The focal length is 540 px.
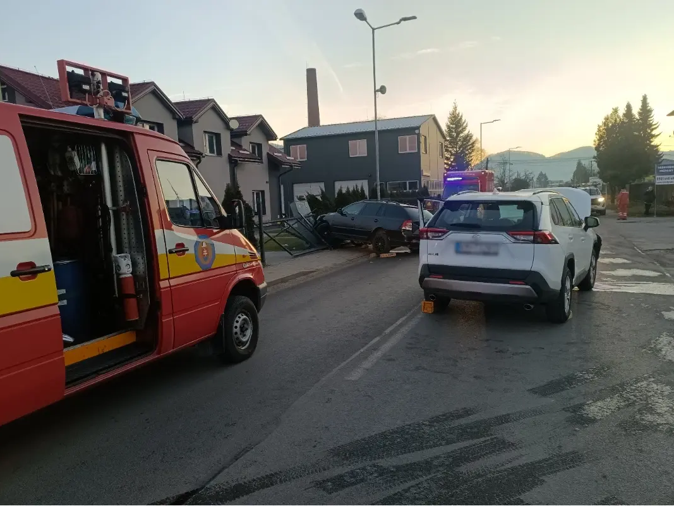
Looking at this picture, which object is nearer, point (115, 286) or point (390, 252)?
point (115, 286)

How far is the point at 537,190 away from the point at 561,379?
16.4 feet

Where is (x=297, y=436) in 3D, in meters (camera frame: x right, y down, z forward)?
(-0.29, 1.34, 4.00)

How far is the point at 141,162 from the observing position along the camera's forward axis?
476 centimetres

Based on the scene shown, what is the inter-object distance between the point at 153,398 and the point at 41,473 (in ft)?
4.50

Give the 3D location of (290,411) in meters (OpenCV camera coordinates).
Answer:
(-0.38, 1.30, 4.48)

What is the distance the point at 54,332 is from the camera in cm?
373

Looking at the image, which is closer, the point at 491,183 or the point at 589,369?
the point at 589,369

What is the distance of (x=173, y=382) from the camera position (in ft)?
17.5

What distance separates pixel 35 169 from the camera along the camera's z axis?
4.73 meters

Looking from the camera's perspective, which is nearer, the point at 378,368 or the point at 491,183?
the point at 378,368

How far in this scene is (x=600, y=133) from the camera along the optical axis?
75.4 meters

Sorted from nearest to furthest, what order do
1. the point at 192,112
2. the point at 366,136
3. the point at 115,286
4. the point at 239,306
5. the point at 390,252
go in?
the point at 115,286
the point at 239,306
the point at 390,252
the point at 192,112
the point at 366,136

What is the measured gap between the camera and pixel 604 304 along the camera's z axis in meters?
8.23

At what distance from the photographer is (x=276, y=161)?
32.6 m

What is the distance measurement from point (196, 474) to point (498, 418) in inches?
89.1

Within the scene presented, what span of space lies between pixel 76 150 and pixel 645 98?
67982 millimetres

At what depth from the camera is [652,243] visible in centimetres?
1685

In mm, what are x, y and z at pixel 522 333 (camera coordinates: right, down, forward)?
(2316, 999, 6763)

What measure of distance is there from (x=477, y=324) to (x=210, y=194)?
3.89 meters

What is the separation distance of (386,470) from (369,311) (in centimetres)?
494

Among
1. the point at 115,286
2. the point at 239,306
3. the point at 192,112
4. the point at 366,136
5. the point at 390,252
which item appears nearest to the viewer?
the point at 115,286

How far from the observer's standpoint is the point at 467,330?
6.96 meters
